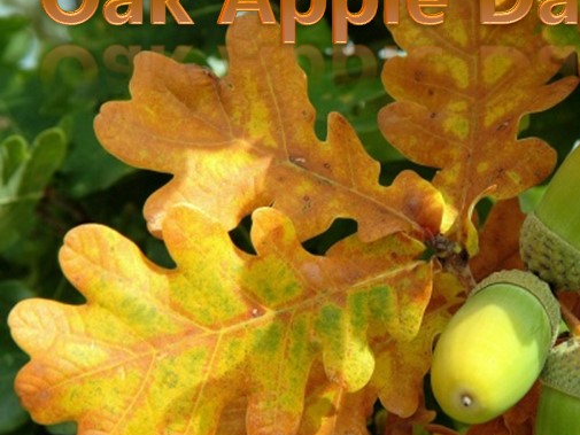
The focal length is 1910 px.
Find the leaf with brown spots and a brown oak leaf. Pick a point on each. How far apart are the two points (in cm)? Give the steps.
Leaf with brown spots: pixel (216, 346), depth ~ 33.4 cm
Brown oak leaf: pixel (254, 146), depth ~ 34.8 cm
Difference across the image ~ 3.6 cm
Depth difference = 34.8 - 33.4 = 1.4 cm
Total distance = sqrt(difference across the image**2 + depth difference**2) = sqrt(3.6**2 + 1.4**2) = 3.9 cm
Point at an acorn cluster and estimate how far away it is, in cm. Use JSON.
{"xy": [531, 318], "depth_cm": 32.6}
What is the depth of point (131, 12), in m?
0.482
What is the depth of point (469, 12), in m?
0.359
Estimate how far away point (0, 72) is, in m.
0.513
